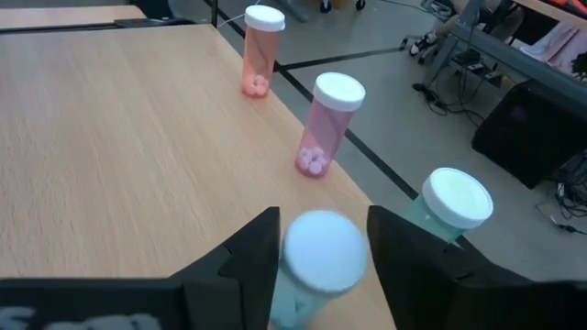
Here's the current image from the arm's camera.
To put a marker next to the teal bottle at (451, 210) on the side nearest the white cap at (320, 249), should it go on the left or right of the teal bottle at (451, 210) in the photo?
Left.
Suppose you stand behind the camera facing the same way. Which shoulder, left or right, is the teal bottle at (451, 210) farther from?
Left.
